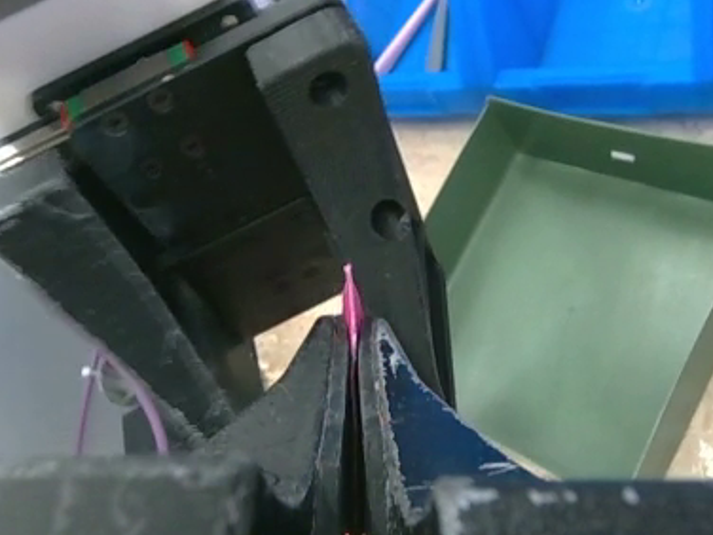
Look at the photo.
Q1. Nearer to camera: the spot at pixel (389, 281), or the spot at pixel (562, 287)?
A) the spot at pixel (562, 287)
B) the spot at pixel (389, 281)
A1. B

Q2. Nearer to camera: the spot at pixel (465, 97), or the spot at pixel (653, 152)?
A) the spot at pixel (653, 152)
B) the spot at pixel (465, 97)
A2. A

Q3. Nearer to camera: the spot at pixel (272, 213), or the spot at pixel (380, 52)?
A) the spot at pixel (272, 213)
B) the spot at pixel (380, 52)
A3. A

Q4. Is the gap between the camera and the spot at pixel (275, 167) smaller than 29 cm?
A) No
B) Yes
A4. B

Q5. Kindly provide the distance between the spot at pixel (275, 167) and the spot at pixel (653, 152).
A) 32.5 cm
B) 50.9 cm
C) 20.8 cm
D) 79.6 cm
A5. A

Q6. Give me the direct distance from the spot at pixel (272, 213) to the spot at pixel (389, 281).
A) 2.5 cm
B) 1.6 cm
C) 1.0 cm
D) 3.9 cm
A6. D

